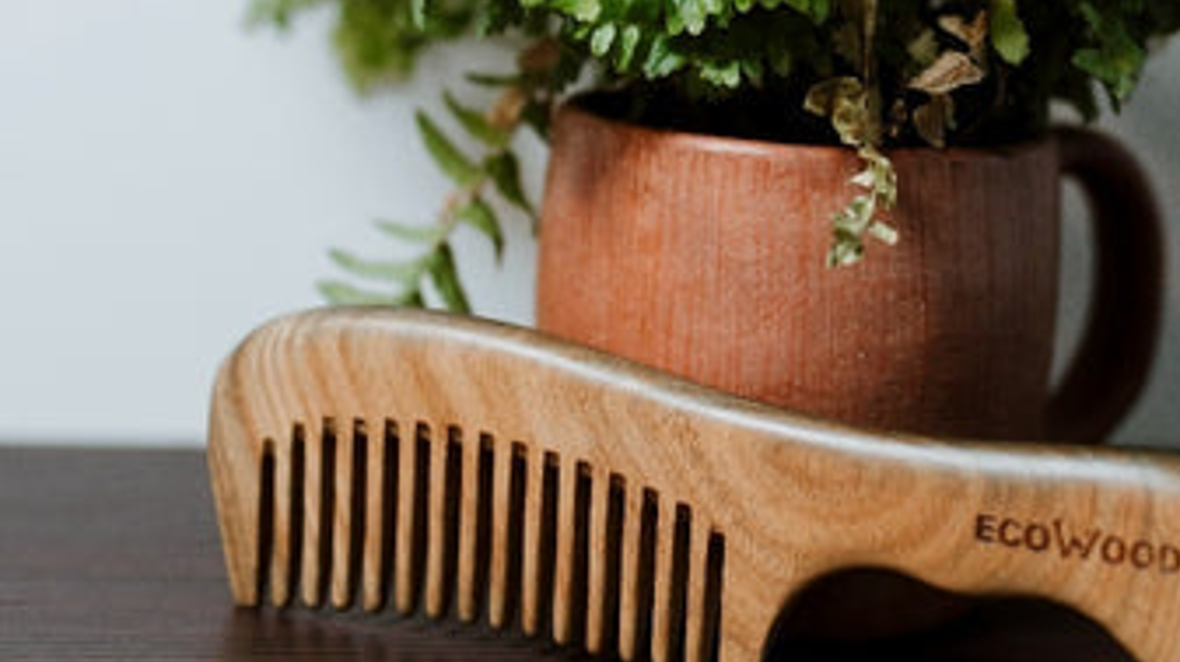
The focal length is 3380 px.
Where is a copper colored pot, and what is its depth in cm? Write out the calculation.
Position in the image: (880, 316)
Edges: (544, 232), (1153, 316)
Apparent span = √((1153 - 544)² + (316 - 232)²) = 615 px
Real span ≈ 11.0 cm
Depth = focal length × real span / apparent span = 3380 × 11.0 / 615 = 60.5 cm
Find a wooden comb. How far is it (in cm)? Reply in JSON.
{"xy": [695, 509], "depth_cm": 59.3}
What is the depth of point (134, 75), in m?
0.736
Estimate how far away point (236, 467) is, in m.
0.626
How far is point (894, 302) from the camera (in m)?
0.599
